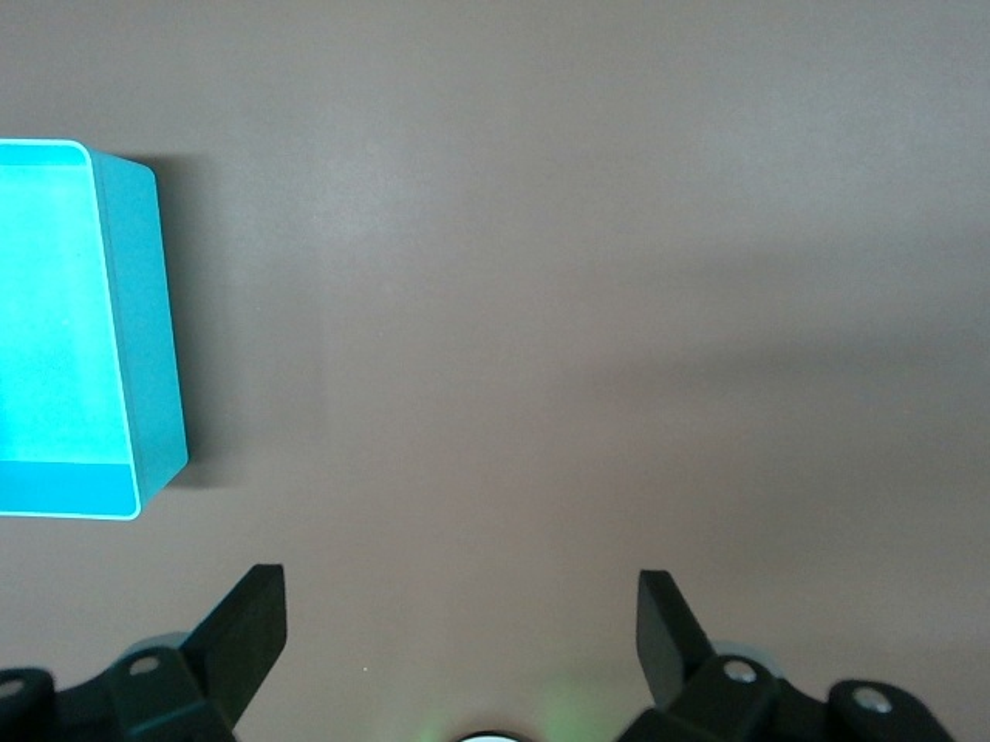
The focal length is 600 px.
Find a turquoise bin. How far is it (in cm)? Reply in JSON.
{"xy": [90, 405], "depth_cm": 61.8}
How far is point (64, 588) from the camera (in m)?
0.671
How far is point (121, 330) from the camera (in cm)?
51.0
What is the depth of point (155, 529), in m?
0.649
